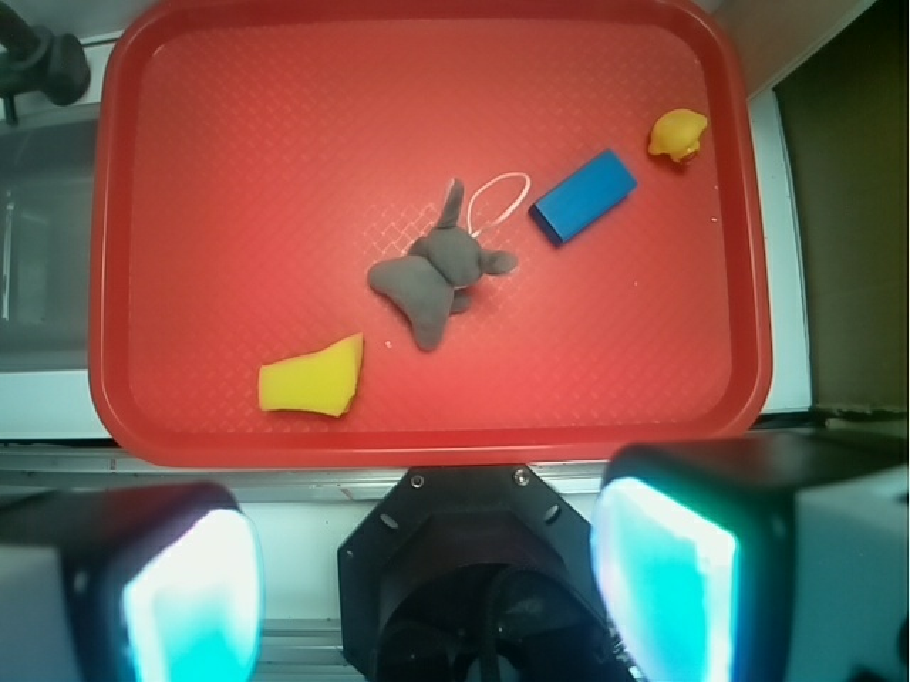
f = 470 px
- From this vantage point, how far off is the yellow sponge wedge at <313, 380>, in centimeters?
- Approximately 26 centimeters.
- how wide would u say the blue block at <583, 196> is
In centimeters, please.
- My estimate is 3 centimeters.
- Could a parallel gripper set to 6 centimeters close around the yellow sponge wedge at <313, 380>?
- Yes
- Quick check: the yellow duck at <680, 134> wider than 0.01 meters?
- Yes
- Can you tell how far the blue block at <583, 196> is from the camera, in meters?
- Looks like 0.27 meters.
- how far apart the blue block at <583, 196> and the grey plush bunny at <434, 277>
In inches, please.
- Just about 4 inches.
